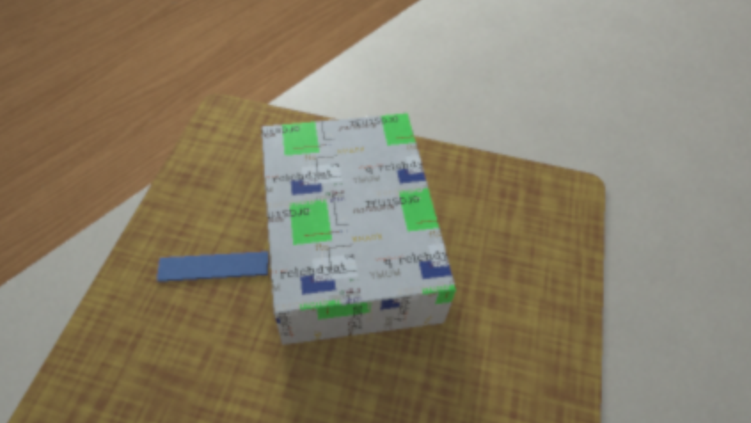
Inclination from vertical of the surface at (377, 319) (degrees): 0°
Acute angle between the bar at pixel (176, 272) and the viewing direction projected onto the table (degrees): 81°
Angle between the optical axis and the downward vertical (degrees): 34°
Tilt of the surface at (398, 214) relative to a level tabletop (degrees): 0°
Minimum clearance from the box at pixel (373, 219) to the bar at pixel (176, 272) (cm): 0.6 cm
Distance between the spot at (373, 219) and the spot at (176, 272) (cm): 16.0 cm
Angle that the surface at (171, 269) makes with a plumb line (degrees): 89°
